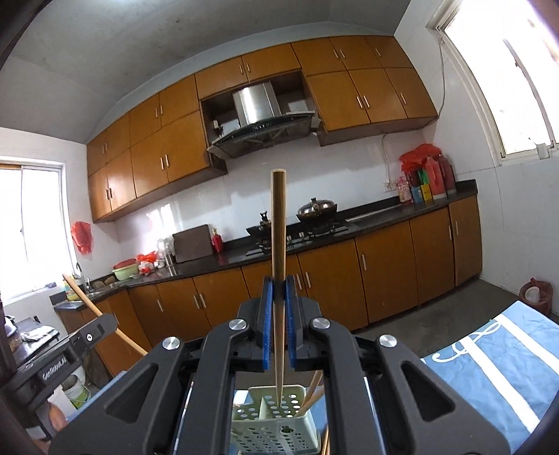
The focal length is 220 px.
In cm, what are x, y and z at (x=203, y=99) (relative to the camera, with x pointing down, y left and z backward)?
(-108.5, 64.5, -151.8)

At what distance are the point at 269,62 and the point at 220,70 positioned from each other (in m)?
0.439

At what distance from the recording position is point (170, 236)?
1962mm

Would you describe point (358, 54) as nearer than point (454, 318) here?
No

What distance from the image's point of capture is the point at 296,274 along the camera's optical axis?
1.345 metres

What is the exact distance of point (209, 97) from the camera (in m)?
1.516

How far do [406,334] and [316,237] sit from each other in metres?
0.917

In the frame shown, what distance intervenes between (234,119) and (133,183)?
113.4 centimetres

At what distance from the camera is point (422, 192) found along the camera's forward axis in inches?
60.73

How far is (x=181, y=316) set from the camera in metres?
1.459

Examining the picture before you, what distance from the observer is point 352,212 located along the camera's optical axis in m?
1.823

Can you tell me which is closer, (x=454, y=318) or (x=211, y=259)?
(x=454, y=318)

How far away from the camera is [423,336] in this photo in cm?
101.5

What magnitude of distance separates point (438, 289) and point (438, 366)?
1340 mm

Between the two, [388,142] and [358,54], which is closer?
[358,54]

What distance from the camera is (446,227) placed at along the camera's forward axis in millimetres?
1214

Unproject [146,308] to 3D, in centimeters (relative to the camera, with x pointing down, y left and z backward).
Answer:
(69.6, 113.8, -149.7)
